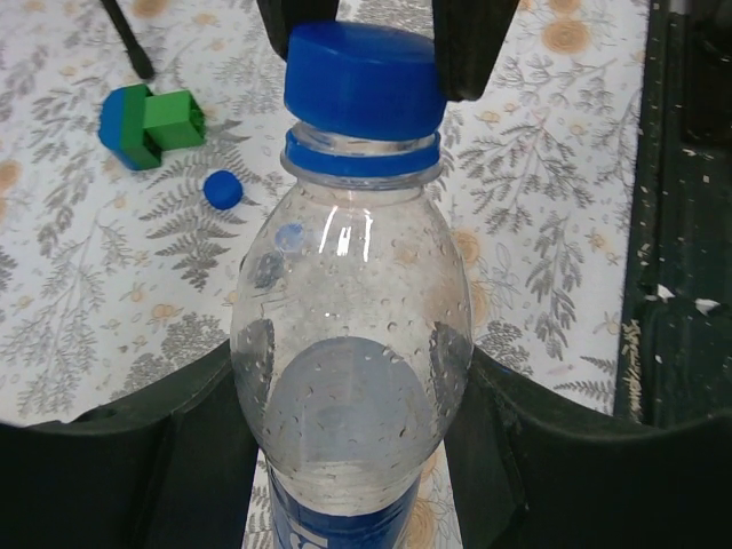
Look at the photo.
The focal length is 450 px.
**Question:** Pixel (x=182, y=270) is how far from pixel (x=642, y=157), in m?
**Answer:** approximately 0.366 m

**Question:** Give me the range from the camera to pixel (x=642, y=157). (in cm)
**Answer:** approximately 34.0 cm

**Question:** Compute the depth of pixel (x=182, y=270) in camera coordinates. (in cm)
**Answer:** approximately 34.9 cm

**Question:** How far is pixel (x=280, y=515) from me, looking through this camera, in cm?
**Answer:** approximately 12.0 cm

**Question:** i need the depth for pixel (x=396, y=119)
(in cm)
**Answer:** approximately 7.4 cm

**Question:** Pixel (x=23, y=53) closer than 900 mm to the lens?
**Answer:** yes

